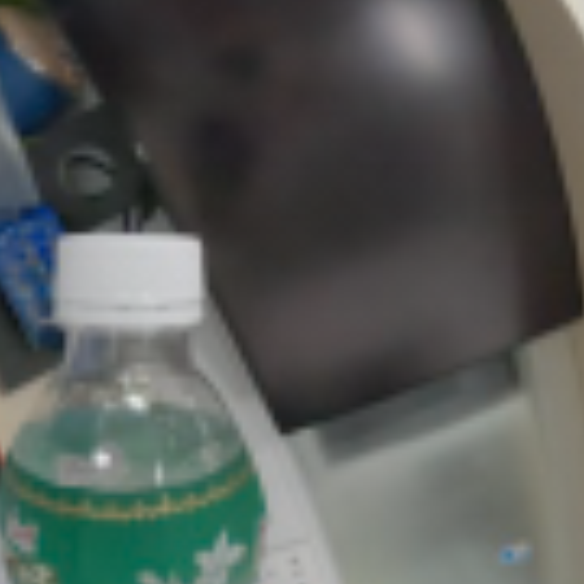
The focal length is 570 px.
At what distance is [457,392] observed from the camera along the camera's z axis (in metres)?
0.582

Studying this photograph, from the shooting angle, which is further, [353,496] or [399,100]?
[353,496]

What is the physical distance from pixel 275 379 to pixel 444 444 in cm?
22.3

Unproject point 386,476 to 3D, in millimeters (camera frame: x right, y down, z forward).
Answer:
(109, 192, 589)

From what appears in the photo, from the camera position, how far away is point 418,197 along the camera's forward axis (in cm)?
43.8

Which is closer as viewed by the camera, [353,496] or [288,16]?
[288,16]

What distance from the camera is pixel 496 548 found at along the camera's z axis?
590mm

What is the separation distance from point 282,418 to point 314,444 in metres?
0.102

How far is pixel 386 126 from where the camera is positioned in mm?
415

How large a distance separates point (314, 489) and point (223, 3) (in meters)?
0.475

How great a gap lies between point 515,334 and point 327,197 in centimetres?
21.3

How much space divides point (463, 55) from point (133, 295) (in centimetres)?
39.2

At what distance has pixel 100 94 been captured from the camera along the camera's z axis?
38.8 centimetres

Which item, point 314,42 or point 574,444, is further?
point 574,444

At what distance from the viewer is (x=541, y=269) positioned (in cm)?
46.8

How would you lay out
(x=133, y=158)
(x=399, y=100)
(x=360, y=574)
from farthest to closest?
(x=360, y=574) → (x=133, y=158) → (x=399, y=100)

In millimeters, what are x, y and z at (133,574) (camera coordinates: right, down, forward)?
(-24, 47, 83)

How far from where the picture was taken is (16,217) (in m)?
0.422

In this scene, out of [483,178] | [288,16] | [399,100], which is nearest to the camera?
[288,16]

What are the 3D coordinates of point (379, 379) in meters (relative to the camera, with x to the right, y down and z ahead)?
(0.079, 0.074, 0.496)

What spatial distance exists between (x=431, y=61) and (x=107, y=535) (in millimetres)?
407

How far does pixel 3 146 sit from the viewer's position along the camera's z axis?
15.51 inches

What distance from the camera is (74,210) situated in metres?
0.485
